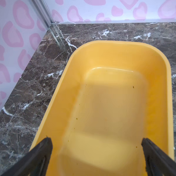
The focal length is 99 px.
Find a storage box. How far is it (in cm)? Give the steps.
Pixel: (168, 91)
Edge pixels: (47, 108), (172, 108)
Size in the image = 172 - 47 = 125 px
Physical size ~ 16.7 cm
Depth = focal length * physical size / size in the image = 99 * 16.7 / 125 = 13.2 cm
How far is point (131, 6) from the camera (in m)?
0.284
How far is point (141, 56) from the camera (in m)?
0.188
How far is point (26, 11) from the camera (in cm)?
33.2
